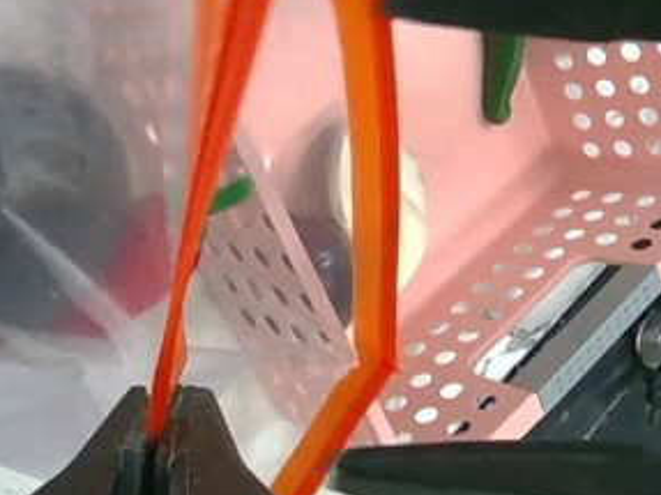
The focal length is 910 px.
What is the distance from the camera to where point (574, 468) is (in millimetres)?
120

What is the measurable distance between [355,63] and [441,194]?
0.747 ft

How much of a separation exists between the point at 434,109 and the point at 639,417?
225 mm

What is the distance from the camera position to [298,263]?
0.890 feet

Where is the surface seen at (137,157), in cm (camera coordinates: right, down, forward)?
(-6.6, -3.0, 30.2)

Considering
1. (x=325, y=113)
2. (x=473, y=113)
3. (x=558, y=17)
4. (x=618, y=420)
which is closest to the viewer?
(x=558, y=17)

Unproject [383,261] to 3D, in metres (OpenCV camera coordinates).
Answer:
(0.010, 0.003, 0.189)

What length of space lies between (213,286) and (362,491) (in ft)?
0.645

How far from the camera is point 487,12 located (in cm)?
18.0

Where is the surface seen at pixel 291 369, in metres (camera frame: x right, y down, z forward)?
(-0.015, 0.046, 0.340)

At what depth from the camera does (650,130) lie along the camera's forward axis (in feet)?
1.340

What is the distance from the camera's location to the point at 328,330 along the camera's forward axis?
11.55 inches

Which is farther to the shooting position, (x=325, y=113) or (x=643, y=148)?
(x=643, y=148)

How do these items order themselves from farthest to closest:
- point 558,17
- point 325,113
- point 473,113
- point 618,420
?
point 618,420
point 473,113
point 325,113
point 558,17

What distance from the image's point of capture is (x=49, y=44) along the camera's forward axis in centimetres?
28.8

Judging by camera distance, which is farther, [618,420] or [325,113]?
[618,420]

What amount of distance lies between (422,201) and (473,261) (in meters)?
0.046

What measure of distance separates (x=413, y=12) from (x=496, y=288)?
22.4cm

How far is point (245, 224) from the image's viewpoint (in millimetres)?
271

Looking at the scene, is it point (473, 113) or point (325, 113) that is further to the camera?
point (473, 113)

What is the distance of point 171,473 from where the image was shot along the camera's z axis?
0.100 m

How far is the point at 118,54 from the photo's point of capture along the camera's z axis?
0.300 m

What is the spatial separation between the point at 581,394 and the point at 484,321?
133 mm
